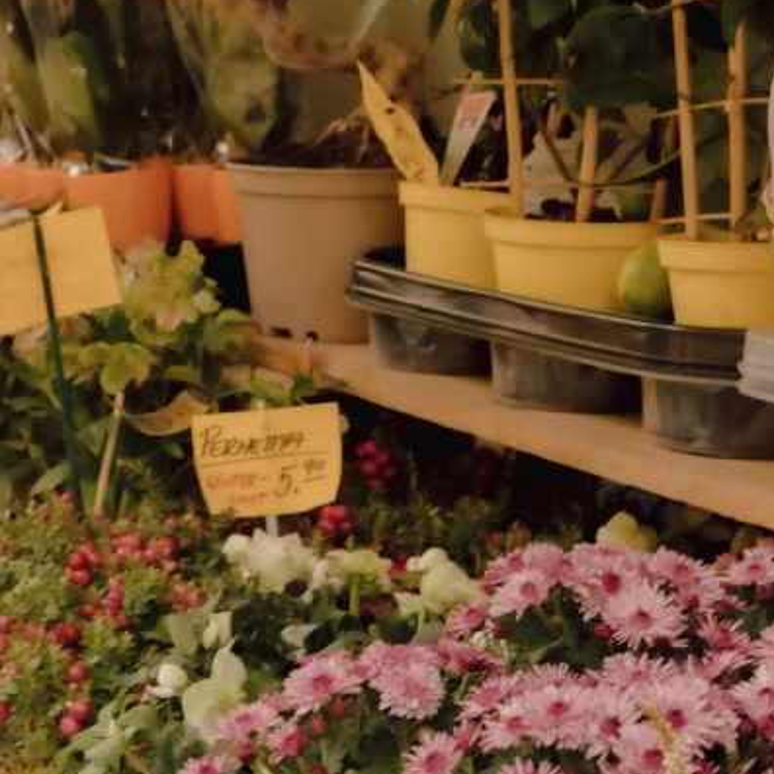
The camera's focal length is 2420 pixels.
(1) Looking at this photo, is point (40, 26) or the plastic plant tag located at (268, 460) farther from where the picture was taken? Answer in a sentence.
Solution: Between the plastic plant tag located at (268, 460) and point (40, 26), the one that lies farther from the camera is point (40, 26).
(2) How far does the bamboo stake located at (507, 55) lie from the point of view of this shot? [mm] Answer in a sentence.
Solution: From the lens, the bamboo stake located at (507, 55) is about 1911 mm away.
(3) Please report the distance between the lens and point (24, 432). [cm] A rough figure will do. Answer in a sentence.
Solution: The camera sees point (24, 432) at a depth of 233 cm.
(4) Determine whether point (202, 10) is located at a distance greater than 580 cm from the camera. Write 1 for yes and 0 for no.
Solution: 0
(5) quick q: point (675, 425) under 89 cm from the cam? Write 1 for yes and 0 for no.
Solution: 0
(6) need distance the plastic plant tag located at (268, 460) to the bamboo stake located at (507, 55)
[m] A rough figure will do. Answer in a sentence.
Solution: As the crow flies, the plastic plant tag located at (268, 460) to the bamboo stake located at (507, 55) is 0.42 m.
